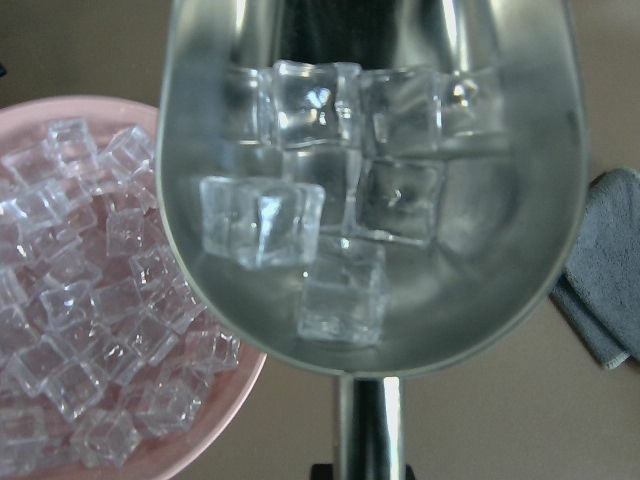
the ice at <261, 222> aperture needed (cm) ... 3.1
